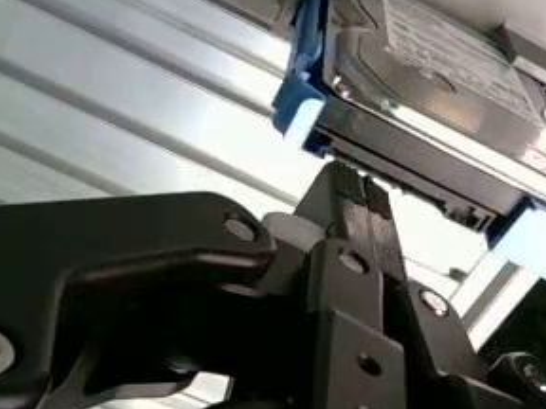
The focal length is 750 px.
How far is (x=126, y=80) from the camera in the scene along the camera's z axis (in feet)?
1.236

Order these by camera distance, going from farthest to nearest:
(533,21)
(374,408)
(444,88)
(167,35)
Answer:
(167,35) > (533,21) > (444,88) > (374,408)

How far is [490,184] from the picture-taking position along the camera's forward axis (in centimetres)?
21.5

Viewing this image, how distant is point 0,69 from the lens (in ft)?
1.244

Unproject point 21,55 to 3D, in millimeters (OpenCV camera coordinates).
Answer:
(-122, -72, 375)

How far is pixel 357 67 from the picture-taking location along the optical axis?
0.220 m

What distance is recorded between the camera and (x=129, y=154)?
1.301 ft

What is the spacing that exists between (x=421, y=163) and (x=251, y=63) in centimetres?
17.2

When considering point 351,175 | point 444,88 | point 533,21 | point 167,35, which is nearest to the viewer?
point 351,175

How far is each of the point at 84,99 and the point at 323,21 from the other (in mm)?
171

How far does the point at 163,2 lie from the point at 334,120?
0.176 meters

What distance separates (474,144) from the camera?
0.714 feet

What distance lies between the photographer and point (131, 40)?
367 mm

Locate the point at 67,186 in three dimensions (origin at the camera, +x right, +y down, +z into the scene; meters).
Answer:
(-0.111, -0.009, 0.409)

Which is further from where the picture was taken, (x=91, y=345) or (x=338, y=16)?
(x=338, y=16)

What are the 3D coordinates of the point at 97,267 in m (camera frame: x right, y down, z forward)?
(-0.021, 0.008, 0.092)

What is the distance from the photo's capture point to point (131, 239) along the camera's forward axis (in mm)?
100

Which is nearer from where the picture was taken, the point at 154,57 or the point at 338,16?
the point at 338,16

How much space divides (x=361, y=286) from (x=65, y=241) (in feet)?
0.155

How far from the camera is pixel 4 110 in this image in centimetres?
39.1

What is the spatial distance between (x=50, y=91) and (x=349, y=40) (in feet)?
0.663

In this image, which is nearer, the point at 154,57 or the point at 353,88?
the point at 353,88

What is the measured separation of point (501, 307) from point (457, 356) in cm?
32.7
